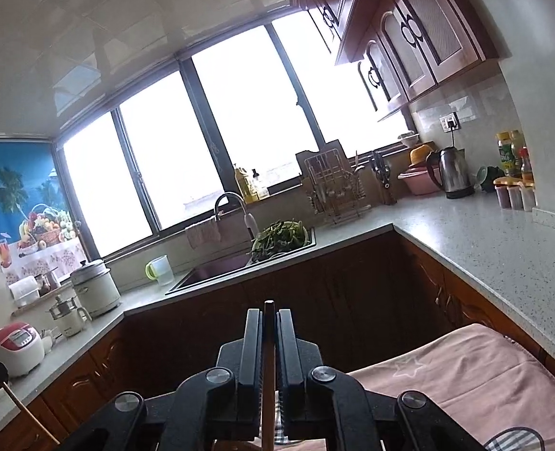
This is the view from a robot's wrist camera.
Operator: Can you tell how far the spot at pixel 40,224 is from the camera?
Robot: 166 cm.
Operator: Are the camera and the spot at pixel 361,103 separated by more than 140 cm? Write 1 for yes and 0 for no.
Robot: 1
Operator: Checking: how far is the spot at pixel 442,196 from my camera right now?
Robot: 126 cm.
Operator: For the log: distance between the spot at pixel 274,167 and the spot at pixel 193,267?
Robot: 85 cm.
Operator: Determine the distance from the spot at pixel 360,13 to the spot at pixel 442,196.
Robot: 91 cm.
